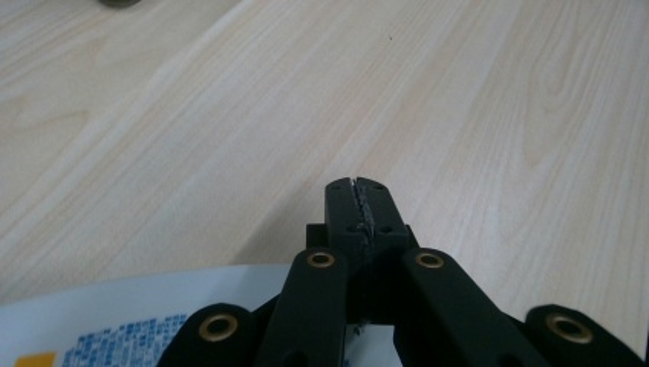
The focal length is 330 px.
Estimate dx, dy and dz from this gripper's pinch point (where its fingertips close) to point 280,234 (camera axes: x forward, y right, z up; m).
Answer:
(0.012, -0.026, -0.012)

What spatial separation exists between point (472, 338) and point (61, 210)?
0.431ft

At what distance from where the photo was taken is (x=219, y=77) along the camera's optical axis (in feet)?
0.478

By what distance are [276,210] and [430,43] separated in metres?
0.124

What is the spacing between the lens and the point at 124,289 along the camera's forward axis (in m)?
0.109

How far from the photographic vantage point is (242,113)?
141mm

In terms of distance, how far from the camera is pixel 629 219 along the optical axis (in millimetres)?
158

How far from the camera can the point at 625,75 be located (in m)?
0.197

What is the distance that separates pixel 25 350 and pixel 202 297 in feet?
0.167

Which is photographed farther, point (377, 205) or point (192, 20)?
point (192, 20)

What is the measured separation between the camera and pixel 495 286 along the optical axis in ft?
0.437

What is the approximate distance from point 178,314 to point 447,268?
8.8 cm

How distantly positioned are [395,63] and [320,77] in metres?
0.041

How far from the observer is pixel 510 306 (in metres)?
0.131

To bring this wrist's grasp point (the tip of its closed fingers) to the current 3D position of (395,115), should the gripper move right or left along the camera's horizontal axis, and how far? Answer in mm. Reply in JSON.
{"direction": "right", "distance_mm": 24}

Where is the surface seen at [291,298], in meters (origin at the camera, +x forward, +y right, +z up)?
(0.059, -0.006, -0.021)

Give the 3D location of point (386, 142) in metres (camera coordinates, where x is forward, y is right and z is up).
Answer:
(0.149, 0.028, 0.018)

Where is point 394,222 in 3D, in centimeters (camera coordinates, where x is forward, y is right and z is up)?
(8.2, 1.7, -1.0)

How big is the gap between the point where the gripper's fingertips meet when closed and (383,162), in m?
0.039

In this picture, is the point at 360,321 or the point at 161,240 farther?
the point at 161,240

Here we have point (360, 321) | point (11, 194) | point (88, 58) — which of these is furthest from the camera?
point (88, 58)

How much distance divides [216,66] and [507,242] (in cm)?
14.8

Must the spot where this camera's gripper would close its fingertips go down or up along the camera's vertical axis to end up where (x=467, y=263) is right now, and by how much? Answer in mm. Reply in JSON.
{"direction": "down", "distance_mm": 25}

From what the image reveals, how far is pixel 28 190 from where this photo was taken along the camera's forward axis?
0.115 metres

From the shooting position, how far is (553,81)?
7.25 inches

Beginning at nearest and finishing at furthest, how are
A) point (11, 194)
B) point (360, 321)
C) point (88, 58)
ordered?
1. point (360, 321)
2. point (11, 194)
3. point (88, 58)
